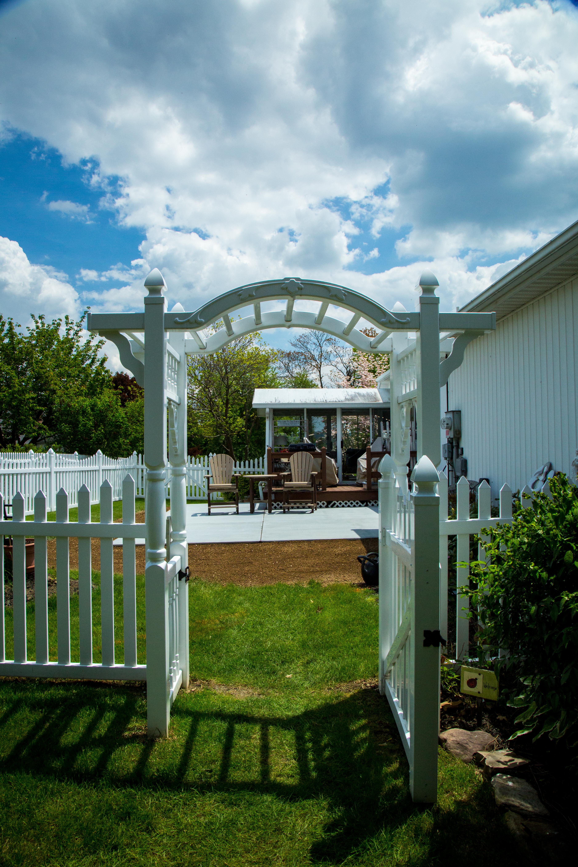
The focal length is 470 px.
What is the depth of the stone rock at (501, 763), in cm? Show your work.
Opposite edges: (477, 763), (529, 760)
Physical size ~ 23.1 cm
Size in pixels = sqrt((529 - 477)**2 + (763 - 760)**2) = 52 px
Distance = focal length * physical size / size in pixels = 470 * 23.1 / 52 = 208.8 cm
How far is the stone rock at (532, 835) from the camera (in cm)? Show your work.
Opposite edges: (505, 813), (570, 859)
Physical size ~ 27.7 cm
Size in pixels = sqrt((570 - 505)**2 + (859 - 813)**2) = 80 px
Distance = focal length * physical size / size in pixels = 470 * 27.7 / 80 = 162.7 cm
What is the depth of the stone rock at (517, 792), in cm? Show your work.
Opposite edges: (493, 789), (548, 810)
Physical size ~ 23.0 cm
Size in pixels = sqrt((548 - 493)**2 + (810 - 789)**2) = 59 px
Distance = focal length * physical size / size in pixels = 470 * 23.0 / 59 = 183.2 cm
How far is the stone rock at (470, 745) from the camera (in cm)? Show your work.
Opposite edges: (438, 741), (494, 745)
Physical size ~ 27.4 cm
Size in pixels = sqrt((494 - 438)**2 + (745 - 741)**2) = 56 px
Distance = focal length * physical size / size in pixels = 470 * 27.4 / 56 = 230.0 cm
